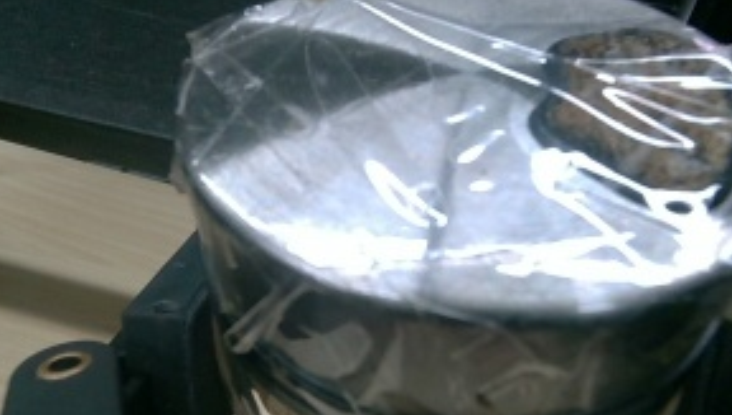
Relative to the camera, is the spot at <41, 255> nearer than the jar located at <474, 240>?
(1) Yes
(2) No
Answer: (2) No
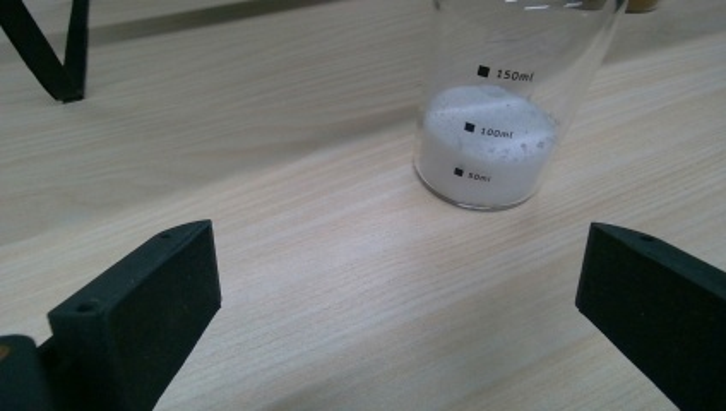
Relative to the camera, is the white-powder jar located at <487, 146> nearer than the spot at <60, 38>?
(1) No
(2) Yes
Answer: (2) Yes
